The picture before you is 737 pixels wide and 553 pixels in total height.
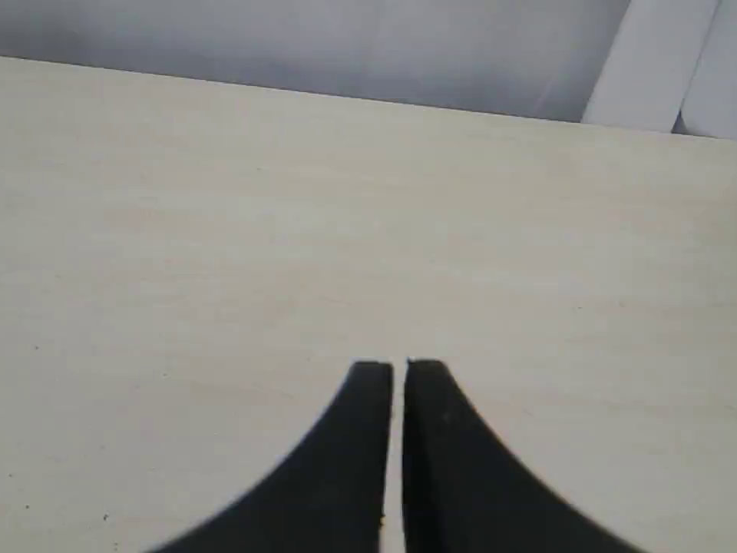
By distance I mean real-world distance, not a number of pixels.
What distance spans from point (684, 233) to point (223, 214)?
360 millimetres

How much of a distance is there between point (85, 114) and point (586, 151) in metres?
0.448

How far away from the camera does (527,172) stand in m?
0.600

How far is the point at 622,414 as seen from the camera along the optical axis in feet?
1.211

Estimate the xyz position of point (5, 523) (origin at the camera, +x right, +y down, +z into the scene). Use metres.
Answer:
(-0.140, 0.095, 0.273)

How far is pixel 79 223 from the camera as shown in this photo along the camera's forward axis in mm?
442

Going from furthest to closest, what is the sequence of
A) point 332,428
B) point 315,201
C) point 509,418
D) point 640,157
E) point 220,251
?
point 640,157, point 315,201, point 220,251, point 509,418, point 332,428

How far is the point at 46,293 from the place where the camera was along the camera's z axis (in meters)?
0.384

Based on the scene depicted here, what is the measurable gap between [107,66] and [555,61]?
0.450 metres

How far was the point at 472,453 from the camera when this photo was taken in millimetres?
84

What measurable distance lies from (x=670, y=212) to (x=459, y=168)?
0.596 feet

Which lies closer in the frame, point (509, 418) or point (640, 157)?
point (509, 418)

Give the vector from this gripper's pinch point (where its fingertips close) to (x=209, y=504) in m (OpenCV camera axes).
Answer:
(-0.071, 0.071, 0.169)

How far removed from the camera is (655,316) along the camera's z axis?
0.446 metres

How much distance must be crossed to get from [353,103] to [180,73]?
0.178 meters

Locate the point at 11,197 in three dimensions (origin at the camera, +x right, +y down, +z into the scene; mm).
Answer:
(-231, -52, 454)

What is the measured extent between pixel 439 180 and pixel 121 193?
244mm

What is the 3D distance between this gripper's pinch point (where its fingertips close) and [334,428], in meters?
0.033

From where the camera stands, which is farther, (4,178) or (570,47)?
(570,47)

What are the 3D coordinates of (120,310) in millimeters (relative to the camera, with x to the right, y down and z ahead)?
(-135, 19, 381)

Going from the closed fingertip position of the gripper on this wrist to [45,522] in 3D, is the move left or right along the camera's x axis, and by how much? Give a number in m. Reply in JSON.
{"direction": "left", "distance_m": 0.131}

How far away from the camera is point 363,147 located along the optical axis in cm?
59.2

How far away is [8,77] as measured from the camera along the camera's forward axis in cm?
59.9

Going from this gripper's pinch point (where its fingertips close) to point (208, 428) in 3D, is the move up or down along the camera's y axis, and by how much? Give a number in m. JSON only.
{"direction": "down", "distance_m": 0.047}

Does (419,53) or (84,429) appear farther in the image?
(419,53)

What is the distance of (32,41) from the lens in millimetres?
663

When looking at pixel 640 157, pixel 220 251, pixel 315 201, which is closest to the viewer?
pixel 220 251
